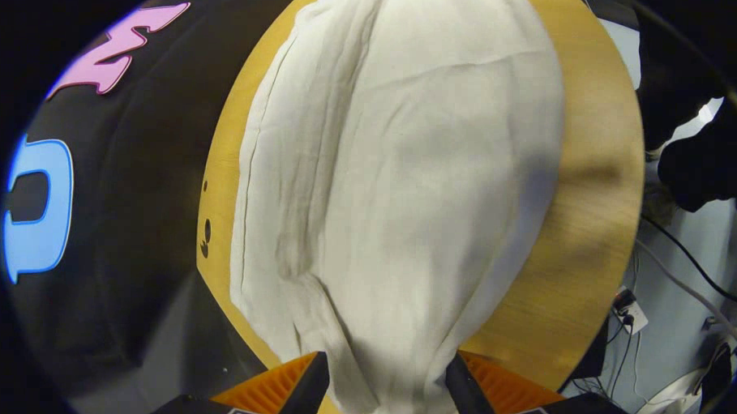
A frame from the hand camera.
Q1. How much distance lies between point 179,251 and the round wooden table seen at 584,215, point to point in centimeters?
A1. 77.6 cm

Q2. How far are point 420,363 and point 431,49 from each other in centimeters?
A2. 24.7 cm

Q3. Where along the depth axis is the round wooden table seen at 584,215, counting from the camera in centimeters?
A3. 9.8 cm

